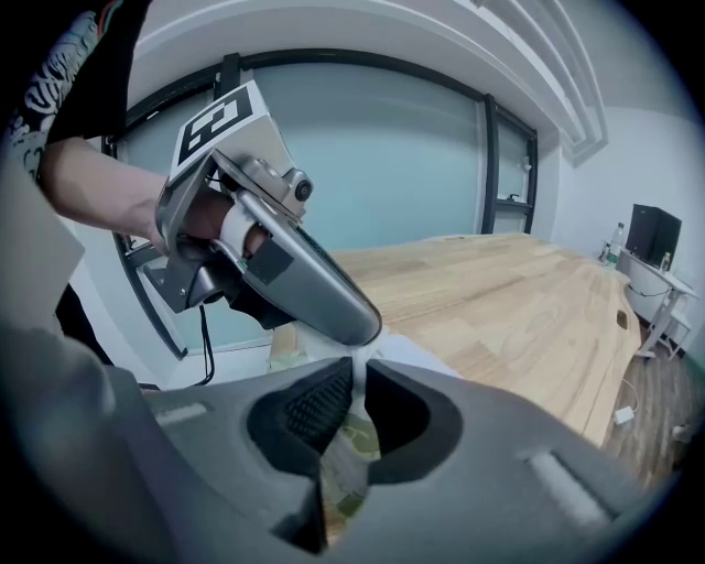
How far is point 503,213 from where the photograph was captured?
1295 millimetres

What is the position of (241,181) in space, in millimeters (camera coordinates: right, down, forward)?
(-72, -61, 86)

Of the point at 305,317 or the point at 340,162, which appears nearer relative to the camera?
the point at 305,317

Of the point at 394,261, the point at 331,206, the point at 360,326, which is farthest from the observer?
the point at 331,206

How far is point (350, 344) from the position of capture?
105mm

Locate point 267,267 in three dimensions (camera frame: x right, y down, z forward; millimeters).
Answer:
(-51, -5, 90)

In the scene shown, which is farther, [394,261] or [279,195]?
[394,261]

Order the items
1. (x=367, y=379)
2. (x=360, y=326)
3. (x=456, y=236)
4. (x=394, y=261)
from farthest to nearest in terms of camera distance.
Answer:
(x=456, y=236) > (x=394, y=261) > (x=360, y=326) > (x=367, y=379)

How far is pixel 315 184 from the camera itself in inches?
32.45

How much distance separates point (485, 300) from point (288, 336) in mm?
362

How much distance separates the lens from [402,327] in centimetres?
23.9

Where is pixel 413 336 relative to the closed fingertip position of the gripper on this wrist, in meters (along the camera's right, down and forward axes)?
(0.090, 0.032, 0.113)

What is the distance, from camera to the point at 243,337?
99.8 centimetres

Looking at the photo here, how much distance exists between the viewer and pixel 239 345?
3.308 feet

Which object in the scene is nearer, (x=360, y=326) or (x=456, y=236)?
(x=360, y=326)

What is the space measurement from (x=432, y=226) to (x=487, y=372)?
116.1cm

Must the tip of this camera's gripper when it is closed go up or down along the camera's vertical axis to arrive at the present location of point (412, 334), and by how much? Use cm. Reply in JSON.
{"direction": "down", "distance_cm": 3.1}

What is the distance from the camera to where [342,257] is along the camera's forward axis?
564mm

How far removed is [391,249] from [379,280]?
0.26m

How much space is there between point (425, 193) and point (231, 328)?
1595 millimetres

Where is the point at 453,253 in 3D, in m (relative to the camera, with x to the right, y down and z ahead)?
(0.336, -0.075, 0.518)

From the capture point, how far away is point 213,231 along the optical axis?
10.1 cm

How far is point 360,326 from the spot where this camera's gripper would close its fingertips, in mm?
23

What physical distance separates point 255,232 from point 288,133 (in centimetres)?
95.6

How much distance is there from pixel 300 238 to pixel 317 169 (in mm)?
901

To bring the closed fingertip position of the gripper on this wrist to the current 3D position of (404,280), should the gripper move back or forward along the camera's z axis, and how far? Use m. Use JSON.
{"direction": "forward", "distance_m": 0.268}

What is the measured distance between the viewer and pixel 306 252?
0.09 meters
